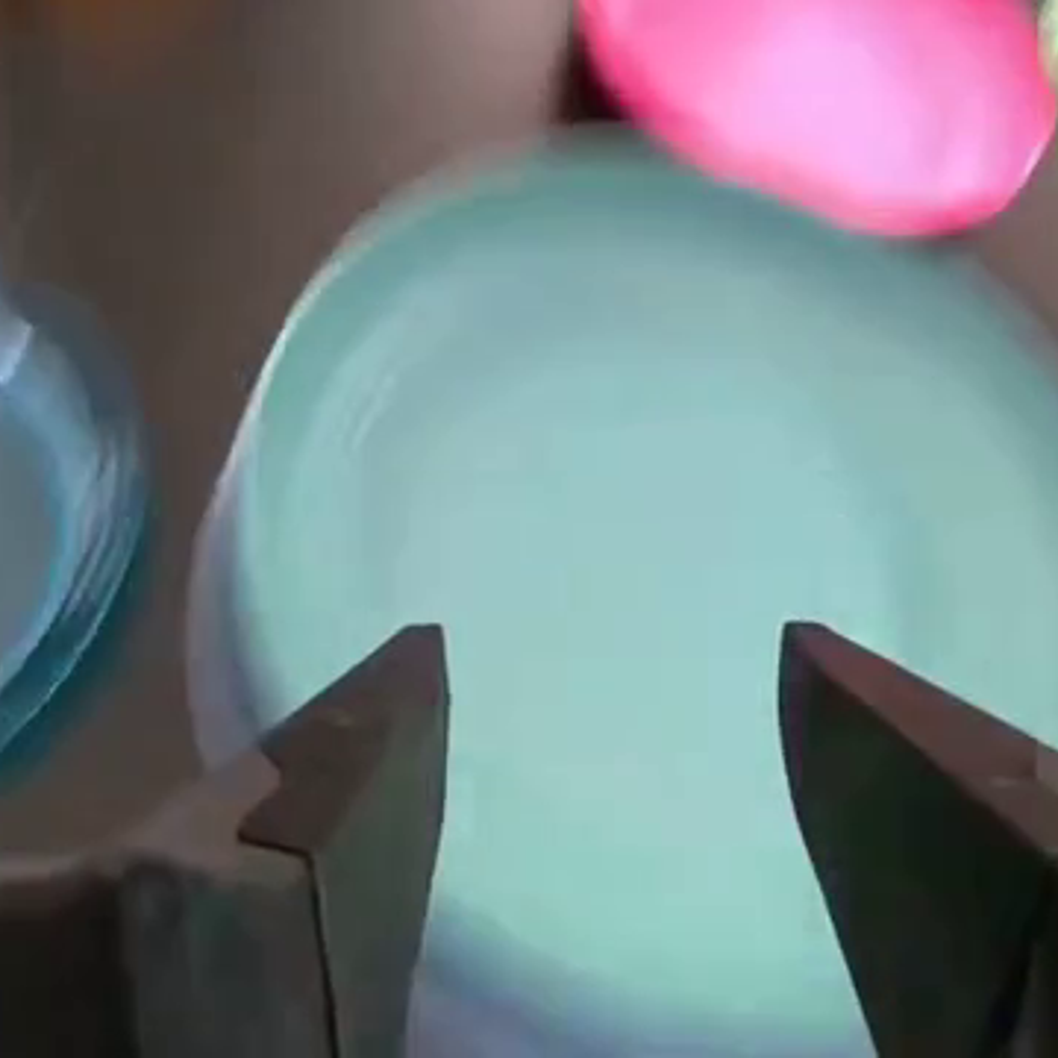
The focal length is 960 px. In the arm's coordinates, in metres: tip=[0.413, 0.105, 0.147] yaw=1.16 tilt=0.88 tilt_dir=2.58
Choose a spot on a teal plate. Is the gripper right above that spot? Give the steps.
Teal plate: at (653, 421)
Going straight down, the gripper lands at: (458, 889)
Offset right in the image ≈ 0.056 m
Offset up in the image ≈ 0.141 m
Image right, in the arm's axes = (cos(yaw), sin(yaw)) = (cos(1.16), sin(1.16)) = (0.399, 0.917)
Image up, in the arm's axes = (-sin(yaw), cos(yaw)) = (-0.917, 0.399)
Move = offset right * image right + offset up * image up = 0.056 * (0.399, 0.917) + 0.141 * (-0.917, 0.399) = (-0.107, 0.108) m
New position = tip + move = (0.413, 0.105) + (-0.107, 0.108) = (0.306, 0.213) m
Distance to move = sqrt((-0.107)^2 + 0.108^2) = 0.152 m
Lined up (within 0.02 m)? 0.152 >= 0.02, so no
